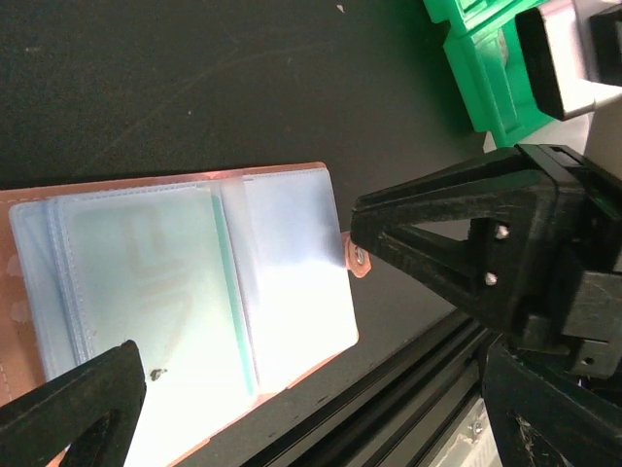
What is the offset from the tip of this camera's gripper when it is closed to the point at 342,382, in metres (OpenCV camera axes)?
(0.017, 0.050, 0.121)

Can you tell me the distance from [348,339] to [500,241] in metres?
0.092

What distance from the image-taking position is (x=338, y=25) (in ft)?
0.747

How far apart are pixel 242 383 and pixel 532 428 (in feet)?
0.354

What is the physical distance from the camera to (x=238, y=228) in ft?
0.511

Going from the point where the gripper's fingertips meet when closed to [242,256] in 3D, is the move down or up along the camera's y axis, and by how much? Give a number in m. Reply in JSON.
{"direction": "up", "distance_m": 0.025}

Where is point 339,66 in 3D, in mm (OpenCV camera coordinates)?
(17, -101, 227)

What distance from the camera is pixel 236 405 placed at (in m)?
0.151

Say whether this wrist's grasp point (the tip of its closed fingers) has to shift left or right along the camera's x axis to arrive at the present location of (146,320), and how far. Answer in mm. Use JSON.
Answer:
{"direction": "left", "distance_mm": 55}

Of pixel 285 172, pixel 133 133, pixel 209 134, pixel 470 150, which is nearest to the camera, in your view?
pixel 133 133

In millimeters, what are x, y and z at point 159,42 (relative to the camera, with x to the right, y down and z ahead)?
(-58, -74, 144)

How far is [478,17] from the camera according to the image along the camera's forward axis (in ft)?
0.955

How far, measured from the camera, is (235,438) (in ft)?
0.530

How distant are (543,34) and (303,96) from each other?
11.1 cm

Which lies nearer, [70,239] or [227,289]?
[70,239]

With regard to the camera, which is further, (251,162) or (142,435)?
(251,162)

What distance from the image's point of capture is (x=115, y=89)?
0.131 metres

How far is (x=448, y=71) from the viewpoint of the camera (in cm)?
34.9

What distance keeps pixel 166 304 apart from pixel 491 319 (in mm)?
127

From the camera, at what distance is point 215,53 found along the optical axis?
6.39 inches

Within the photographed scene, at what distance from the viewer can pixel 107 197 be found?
11.7 centimetres

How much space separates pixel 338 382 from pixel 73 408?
0.538ft

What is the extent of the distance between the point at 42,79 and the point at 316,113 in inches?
5.03

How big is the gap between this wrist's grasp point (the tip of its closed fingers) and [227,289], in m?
0.065

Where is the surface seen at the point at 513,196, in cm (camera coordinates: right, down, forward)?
(7.2, -1.4, 13.6)

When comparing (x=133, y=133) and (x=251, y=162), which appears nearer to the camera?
(x=133, y=133)

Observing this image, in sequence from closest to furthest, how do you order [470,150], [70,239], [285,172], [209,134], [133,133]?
[70,239], [133,133], [209,134], [285,172], [470,150]
